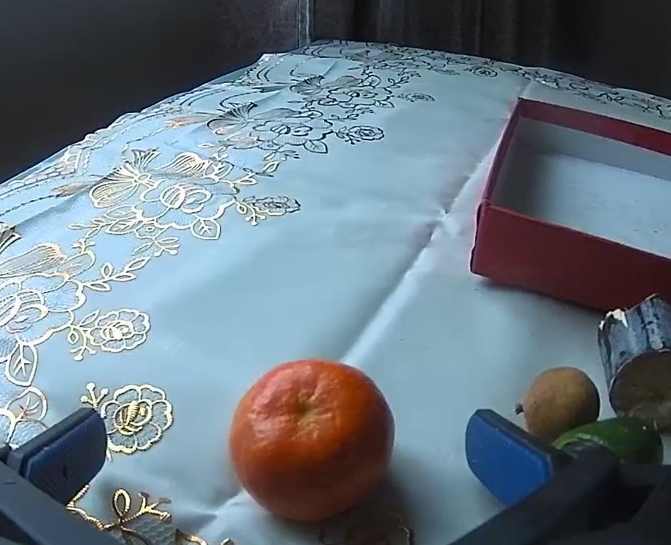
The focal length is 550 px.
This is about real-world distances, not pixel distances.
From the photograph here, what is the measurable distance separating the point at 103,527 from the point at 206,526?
0.030 m

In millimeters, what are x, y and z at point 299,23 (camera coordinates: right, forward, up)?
(-44, 694, 340)

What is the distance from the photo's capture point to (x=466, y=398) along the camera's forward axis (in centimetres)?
18.2

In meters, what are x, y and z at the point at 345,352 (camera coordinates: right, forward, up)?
(0.004, 0.201, -0.029)

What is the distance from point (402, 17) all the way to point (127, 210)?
1.974ft

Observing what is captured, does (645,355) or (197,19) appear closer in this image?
(645,355)

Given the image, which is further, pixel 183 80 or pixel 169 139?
pixel 183 80

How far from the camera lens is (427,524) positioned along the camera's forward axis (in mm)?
140

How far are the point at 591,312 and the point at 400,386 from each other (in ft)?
0.318

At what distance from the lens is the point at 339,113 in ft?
1.400

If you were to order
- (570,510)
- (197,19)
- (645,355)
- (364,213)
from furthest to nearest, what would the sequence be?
(197,19), (364,213), (645,355), (570,510)

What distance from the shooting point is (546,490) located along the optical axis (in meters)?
0.081

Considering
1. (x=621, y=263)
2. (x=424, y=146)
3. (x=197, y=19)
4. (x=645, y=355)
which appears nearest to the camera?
(x=645, y=355)

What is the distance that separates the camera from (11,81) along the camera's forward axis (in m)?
0.639

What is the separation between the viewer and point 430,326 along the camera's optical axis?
21.4cm

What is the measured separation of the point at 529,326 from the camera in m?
0.213

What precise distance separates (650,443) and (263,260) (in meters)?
0.178

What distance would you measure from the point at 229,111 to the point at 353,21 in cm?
41.4

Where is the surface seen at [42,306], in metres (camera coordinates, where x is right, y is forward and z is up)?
(-0.127, 0.214, -0.015)

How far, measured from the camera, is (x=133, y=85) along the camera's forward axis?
756mm

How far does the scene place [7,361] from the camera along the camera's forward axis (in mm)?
185

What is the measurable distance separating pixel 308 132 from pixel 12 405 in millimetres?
279

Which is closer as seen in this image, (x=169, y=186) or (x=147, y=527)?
(x=147, y=527)
